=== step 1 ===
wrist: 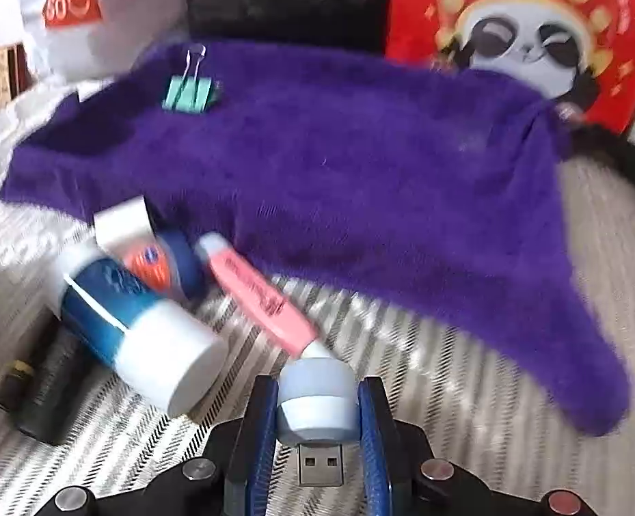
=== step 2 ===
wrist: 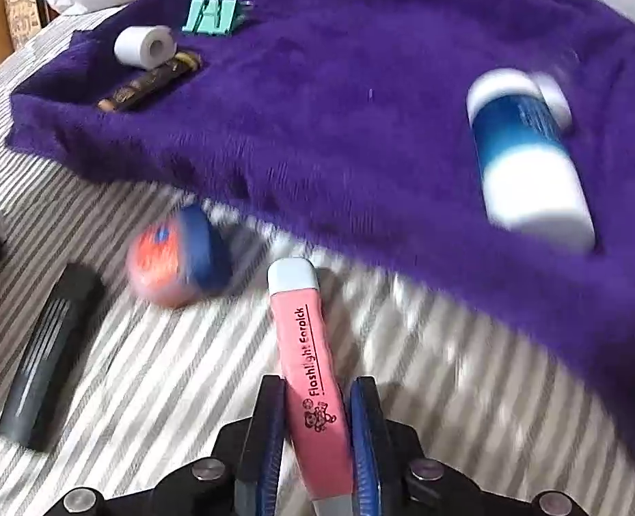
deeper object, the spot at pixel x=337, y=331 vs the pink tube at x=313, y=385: spot at pixel x=337, y=331
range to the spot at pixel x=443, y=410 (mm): 120
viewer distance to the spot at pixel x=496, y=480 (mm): 105
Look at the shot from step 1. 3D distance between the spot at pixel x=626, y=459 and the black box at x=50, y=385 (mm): 245
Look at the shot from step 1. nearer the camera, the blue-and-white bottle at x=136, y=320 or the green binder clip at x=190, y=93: blue-and-white bottle
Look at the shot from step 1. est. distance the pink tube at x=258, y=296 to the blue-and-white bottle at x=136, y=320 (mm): 56
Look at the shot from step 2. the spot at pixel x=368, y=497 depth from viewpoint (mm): 72
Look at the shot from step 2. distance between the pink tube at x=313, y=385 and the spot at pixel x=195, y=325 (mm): 52
